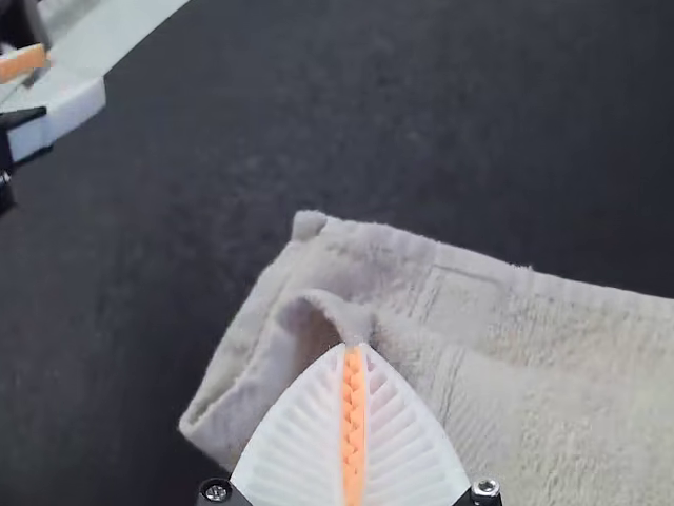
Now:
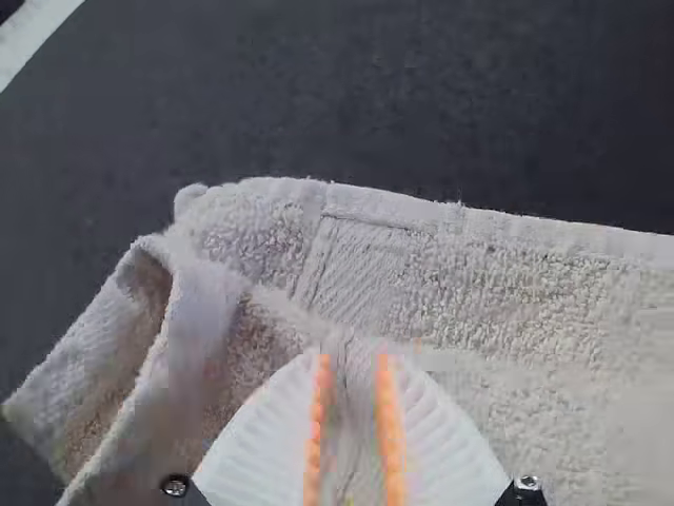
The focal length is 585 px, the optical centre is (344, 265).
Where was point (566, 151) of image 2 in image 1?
[606, 221]
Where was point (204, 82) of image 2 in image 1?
[316, 123]
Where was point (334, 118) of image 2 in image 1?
[435, 174]
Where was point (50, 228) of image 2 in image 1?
[168, 232]
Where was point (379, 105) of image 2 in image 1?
[470, 169]
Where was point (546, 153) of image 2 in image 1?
[592, 221]
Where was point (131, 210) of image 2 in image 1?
[256, 227]
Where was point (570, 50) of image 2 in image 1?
[614, 139]
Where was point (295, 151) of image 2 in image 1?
[404, 197]
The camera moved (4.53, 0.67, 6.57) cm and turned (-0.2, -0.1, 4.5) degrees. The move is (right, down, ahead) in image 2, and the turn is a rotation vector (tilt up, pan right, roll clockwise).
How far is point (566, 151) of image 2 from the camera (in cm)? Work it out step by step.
Match in image 1: (606, 221)
Lens distortion: too large to triangulate
Depth ≈ 17.3 cm
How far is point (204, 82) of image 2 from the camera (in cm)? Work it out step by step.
Match in image 1: (316, 123)
Lens distortion: too large to triangulate
Depth ≈ 26.0 cm
